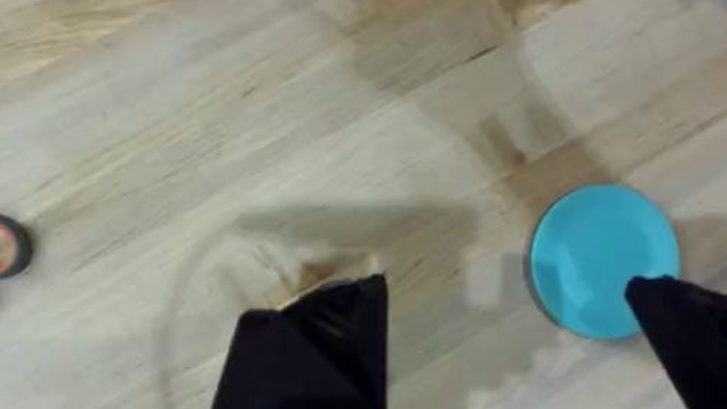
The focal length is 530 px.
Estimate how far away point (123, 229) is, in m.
0.375
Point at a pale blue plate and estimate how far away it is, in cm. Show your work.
Pixel: (603, 242)
Edges: (557, 320), (645, 199)
Span in the image = √((645 - 557)² + (320 - 199)²) = 150 px
Actual span ≈ 11.5 cm
Distance from the camera = focal length · actual span / span in the image = 530 · 11.5 / 150 = 40.6 cm
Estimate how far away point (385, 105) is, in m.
0.396
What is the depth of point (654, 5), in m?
0.418
